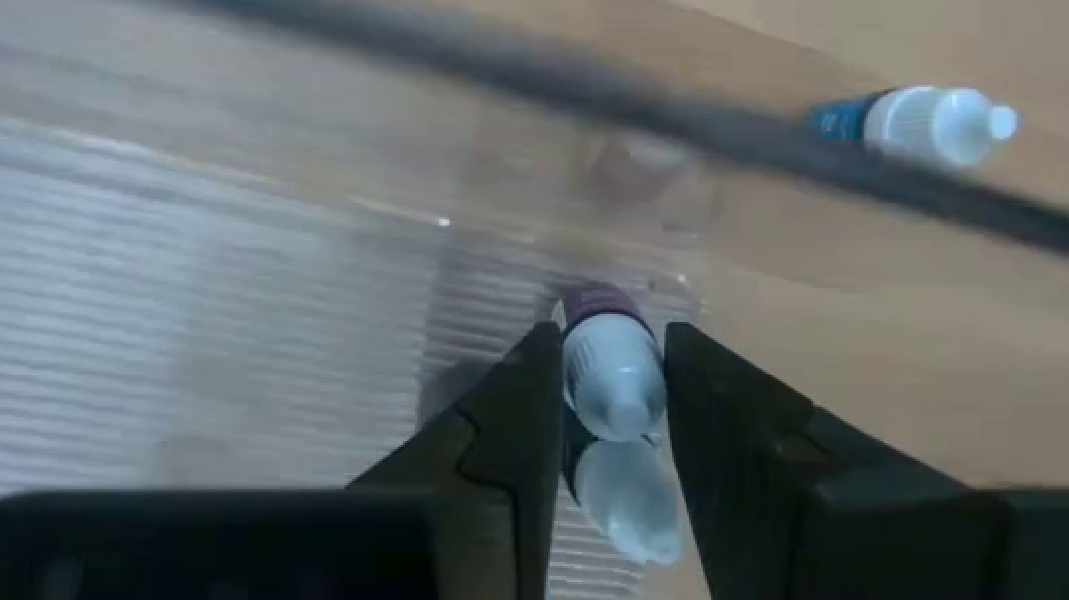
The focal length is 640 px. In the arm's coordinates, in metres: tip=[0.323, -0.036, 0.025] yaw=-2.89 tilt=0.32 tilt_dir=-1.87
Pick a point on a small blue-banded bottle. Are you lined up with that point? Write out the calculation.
Small blue-banded bottle: at (916, 120)
Going straight down, the gripper lands at: (628, 352)
Gap right in the picture ~ 0.062 m
Gap up in the picture ~ 0.042 m
Picture right, in the arm's axes = (cos(yaw), sin(yaw)) = (cos(-2.89), sin(-2.89)) = (-0.969, -0.249)
Picture up, in the arm's axes = (-sin(yaw), cos(yaw)) = (0.249, -0.969)
Move = gap right * picture right + gap up * picture up = 0.062 * (-0.969, -0.249) + 0.042 * (0.249, -0.969) = (-0.050, -0.056) m
Target = tip + move = (0.323, -0.036) + (-0.050, -0.056) = (0.273, -0.092) m
Length of the move = sqrt((-0.050)**2 + (-0.056)**2) = 0.075 m
Lined up (within 0.02 m)? 0.075 >= 0.02, so no
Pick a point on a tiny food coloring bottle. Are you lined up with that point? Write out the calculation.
Tiny food coloring bottle: at (612, 368)
Going straight down, the gripper lands at: (628, 352)
Gap right in the picture ~ -0.005 m
Gap up in the picture ~ 0.000 m
Picture right, in the arm's axes = (cos(yaw), sin(yaw)) = (cos(-2.89), sin(-2.89)) = (-0.969, -0.249)
Picture up, in the arm's axes = (-sin(yaw), cos(yaw)) = (0.249, -0.969)
Move = gap right * picture right + gap up * picture up = -0.005 * (-0.969, -0.249) + 0.000 * (0.249, -0.969) = (0.005, 0.001) m
Target = tip + move = (0.323, -0.036) + (0.005, 0.001) = (0.328, -0.035) m
Length of the move = sqrt(0.005**2 + 0.001**2) = 0.005 m
Lined up (within 0.02 m)? 0.005 < 0.02, so yes
